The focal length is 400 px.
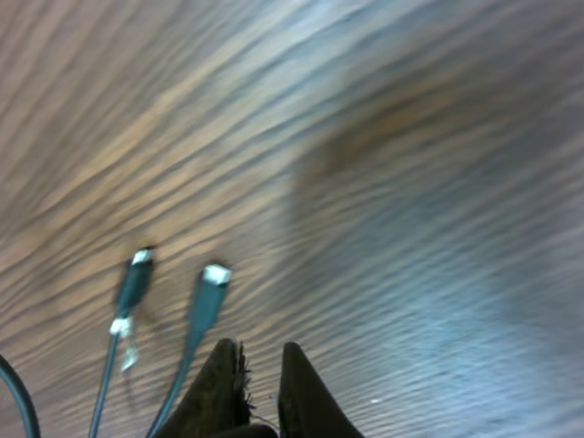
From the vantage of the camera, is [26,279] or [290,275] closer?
[290,275]

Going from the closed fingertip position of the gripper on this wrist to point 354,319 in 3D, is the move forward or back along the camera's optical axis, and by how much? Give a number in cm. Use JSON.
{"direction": "forward", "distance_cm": 5.5}

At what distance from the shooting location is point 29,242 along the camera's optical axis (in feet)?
0.578

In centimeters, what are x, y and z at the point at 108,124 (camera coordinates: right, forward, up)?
(-7.0, 14.5, 3.6)

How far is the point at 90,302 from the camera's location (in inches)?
7.08

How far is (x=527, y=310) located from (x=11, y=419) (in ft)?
0.932

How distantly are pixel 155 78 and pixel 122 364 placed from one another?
138 millimetres

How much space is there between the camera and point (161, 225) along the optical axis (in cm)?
15.5

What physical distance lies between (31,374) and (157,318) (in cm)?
10.3

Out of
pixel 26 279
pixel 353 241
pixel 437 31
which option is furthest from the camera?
pixel 26 279

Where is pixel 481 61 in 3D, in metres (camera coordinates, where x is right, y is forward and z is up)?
(0.052, 0.111, 0.044)

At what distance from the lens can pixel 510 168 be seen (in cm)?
11.9

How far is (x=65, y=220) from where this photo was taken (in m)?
0.167

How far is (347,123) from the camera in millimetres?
125

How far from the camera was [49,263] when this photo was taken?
0.583 ft

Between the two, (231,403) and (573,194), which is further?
(573,194)

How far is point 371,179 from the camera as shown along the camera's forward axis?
130 millimetres

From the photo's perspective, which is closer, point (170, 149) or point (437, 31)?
point (437, 31)

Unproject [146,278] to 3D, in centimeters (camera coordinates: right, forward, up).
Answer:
(-6.3, 16.6, -2.5)

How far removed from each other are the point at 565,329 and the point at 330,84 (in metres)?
0.109

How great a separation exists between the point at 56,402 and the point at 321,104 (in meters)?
0.218

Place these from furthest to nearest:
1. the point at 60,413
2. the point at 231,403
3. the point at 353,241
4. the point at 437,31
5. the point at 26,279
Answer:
the point at 60,413 → the point at 26,279 → the point at 353,241 → the point at 437,31 → the point at 231,403

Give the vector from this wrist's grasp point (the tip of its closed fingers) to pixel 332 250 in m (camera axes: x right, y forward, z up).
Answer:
(0.020, 0.047, 0.023)

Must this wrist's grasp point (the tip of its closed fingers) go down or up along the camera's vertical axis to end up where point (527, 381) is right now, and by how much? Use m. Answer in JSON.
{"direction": "down", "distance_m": 0.022}

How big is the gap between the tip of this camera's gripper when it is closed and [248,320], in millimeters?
68

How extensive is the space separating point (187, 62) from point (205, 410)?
0.109 meters

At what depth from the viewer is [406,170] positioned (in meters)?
0.126
